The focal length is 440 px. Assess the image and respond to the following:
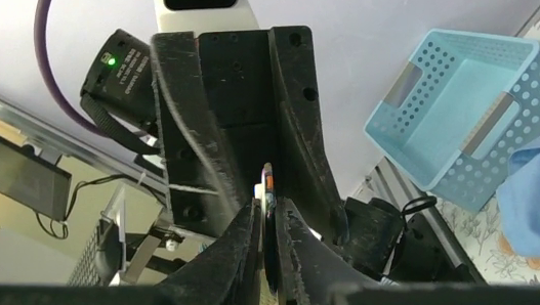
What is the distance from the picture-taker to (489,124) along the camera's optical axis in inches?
19.45

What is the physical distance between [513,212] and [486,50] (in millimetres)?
303

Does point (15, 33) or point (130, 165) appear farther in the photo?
point (130, 165)

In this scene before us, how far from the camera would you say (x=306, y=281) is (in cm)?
7.8

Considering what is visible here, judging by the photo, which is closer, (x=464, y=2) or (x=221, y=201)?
(x=221, y=201)

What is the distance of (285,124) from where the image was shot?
0.715 feet

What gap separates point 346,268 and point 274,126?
6.23 inches

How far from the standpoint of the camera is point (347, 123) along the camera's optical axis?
82.0cm

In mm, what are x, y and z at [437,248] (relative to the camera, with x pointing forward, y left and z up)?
(565, -214, -123)

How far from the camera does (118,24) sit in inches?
28.94

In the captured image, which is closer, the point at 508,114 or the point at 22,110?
the point at 508,114

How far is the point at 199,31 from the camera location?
9.73 inches

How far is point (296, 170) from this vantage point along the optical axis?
0.676 feet

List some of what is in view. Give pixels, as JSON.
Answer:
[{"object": "brooch", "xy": [267, 187]}]

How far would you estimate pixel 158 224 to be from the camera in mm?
865

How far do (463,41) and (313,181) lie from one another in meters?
0.589

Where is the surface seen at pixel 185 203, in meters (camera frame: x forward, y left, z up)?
(0.223, 0.042, -0.025)

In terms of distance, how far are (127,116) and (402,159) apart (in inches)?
19.66
